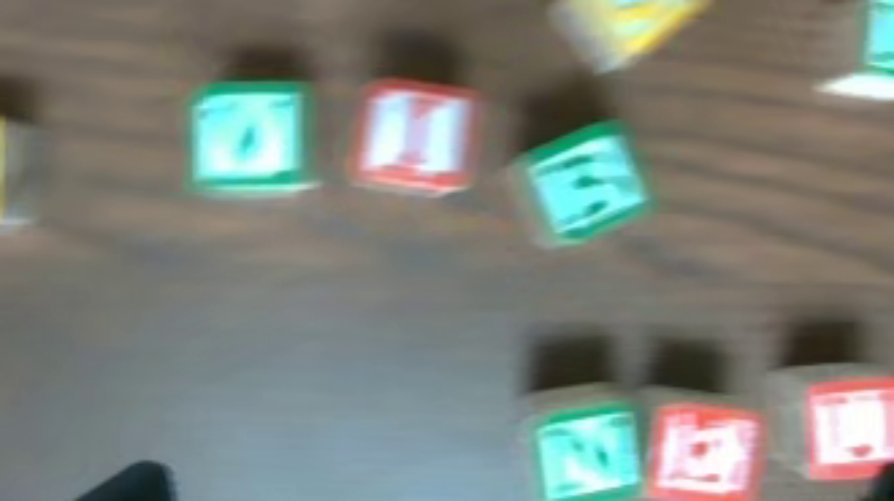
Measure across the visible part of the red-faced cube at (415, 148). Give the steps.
Actual span ~ 3.1 cm
Edges: (410, 189), (423, 84)
Apparent span = sqrt((423 - 410)**2 + (189 - 84)**2) = 106 px
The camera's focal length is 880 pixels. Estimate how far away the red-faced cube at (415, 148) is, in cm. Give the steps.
Depth = focal length * actual span / apparent span = 880 * 3.1 / 106 = 25.7 cm
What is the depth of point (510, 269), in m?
0.294
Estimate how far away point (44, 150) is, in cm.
27.6
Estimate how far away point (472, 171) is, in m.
0.293
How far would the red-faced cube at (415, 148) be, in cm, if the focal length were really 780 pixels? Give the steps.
Depth = focal length * actual span / apparent span = 780 * 3.1 / 106 = 22.8 cm
